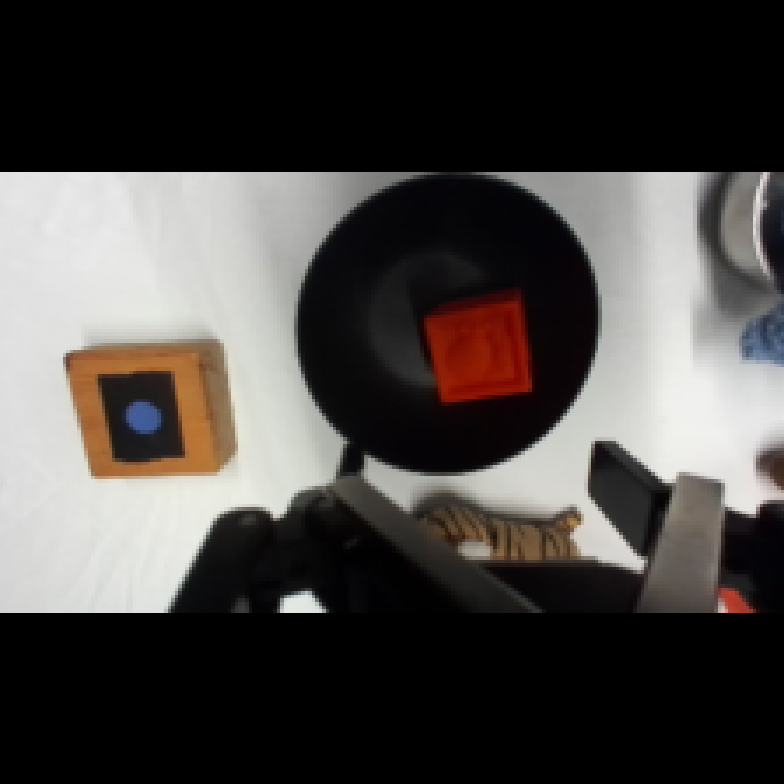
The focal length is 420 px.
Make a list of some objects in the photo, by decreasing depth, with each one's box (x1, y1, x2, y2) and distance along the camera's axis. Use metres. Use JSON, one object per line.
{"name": "tiger figurine", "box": [420, 504, 581, 564], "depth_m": 0.309}
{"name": "black bowl", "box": [298, 175, 598, 476], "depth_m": 0.289}
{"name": "wooden block", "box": [66, 343, 234, 480], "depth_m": 0.283}
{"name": "red object", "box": [424, 290, 532, 406], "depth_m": 0.267}
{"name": "metal pot", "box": [718, 172, 784, 294], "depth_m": 0.244}

